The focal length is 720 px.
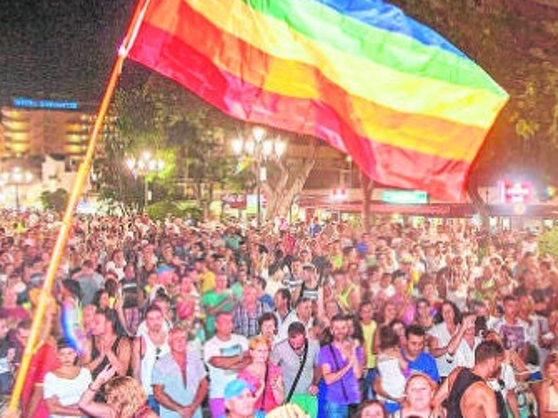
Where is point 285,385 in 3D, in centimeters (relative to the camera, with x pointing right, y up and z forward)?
(7, -175, 707)

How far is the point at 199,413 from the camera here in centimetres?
683

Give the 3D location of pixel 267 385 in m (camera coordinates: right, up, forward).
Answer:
(-0.10, -1.54, 6.22)

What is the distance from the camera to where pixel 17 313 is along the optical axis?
29.2 ft

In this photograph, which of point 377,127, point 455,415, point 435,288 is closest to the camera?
point 377,127

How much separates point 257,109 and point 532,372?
5.17 m

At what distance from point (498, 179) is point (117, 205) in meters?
28.1

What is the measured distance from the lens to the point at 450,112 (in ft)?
13.9

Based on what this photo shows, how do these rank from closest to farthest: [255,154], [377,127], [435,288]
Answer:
[377,127]
[435,288]
[255,154]

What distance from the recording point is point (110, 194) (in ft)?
167

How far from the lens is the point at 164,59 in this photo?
4.50 meters

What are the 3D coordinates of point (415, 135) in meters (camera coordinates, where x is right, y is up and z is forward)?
(0.82, 0.44, 4.30)

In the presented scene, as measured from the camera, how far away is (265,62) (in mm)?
4567

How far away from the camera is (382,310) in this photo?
9094 mm

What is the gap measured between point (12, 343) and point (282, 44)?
4.62 m

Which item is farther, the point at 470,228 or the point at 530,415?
the point at 470,228

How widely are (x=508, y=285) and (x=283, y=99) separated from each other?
7878 mm

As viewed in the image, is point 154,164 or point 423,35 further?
point 154,164

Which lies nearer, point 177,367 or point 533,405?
point 177,367

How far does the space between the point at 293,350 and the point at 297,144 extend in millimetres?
52679

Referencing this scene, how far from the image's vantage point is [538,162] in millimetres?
45179

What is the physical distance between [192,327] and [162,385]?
131 centimetres

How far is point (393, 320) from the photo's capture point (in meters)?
8.52
